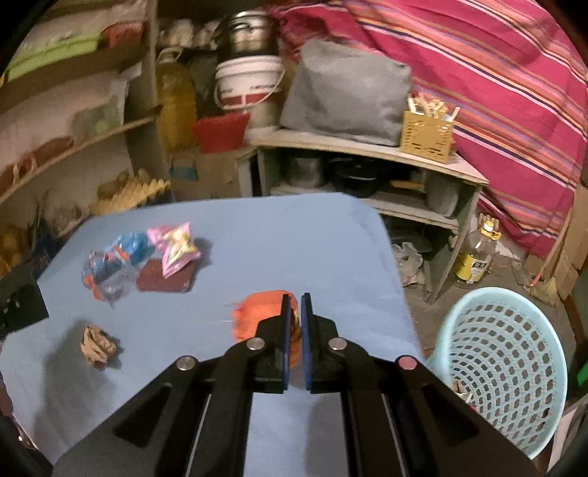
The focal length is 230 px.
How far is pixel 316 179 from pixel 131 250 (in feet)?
2.227

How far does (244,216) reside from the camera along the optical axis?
15.88 inches

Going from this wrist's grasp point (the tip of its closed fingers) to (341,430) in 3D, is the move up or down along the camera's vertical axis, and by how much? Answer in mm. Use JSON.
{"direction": "down", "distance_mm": 119}

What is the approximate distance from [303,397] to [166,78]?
1051 mm

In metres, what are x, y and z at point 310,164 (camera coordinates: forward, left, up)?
(0.790, -0.057, 0.278)

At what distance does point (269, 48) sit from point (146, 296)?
0.972 m

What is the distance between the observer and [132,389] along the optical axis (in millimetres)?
147

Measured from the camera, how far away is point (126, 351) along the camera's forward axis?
0.599 feet

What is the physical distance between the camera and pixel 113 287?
0.259 m

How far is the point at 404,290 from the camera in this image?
87.3cm

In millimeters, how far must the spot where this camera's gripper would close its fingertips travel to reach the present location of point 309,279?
152

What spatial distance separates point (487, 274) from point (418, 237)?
552mm

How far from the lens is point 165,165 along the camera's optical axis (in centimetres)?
72.4

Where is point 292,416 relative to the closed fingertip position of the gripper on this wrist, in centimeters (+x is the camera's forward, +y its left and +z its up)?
(1.8, 0.3, -11.0)

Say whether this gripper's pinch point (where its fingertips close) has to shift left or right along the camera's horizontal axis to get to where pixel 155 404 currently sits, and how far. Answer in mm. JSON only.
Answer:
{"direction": "left", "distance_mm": 42}

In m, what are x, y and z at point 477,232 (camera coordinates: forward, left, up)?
(0.763, -0.811, 0.037)

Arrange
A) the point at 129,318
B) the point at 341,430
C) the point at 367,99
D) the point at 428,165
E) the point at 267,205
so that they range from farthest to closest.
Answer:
the point at 367,99 > the point at 428,165 > the point at 267,205 > the point at 129,318 > the point at 341,430

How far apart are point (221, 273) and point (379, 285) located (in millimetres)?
206

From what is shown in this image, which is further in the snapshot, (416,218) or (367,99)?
(416,218)

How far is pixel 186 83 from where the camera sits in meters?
0.719

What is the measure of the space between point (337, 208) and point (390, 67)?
1.713 ft

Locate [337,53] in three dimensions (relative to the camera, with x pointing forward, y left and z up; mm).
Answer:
(551, -141, 630)

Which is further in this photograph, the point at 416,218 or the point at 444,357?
the point at 416,218

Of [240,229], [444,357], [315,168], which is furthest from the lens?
[315,168]

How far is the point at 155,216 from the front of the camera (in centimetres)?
41.1

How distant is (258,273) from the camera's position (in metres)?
0.290

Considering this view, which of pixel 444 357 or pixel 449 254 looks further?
pixel 449 254
